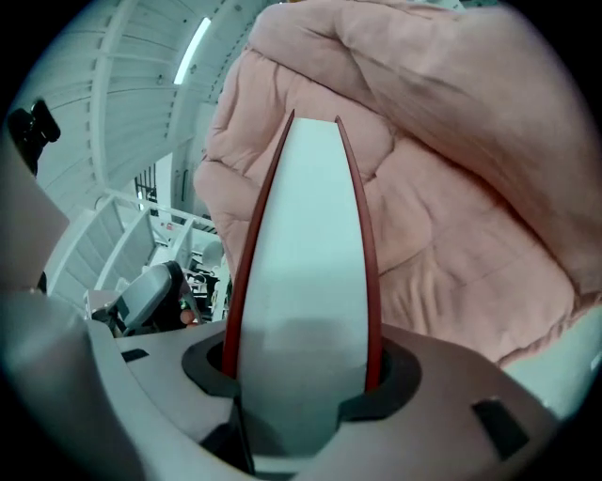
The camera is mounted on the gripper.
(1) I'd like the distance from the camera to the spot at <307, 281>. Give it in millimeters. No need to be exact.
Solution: around 65 millimetres
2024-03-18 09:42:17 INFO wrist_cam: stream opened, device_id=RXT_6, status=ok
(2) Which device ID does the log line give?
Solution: RXT_6
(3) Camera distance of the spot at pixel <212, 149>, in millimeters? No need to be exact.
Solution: around 393 millimetres
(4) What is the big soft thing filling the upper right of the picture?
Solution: It looks like a thick, padded quilt or comforter.
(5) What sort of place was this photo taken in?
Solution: Indoors, in a large white-walled room
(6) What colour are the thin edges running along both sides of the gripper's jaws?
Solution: The thin edges are dark red.
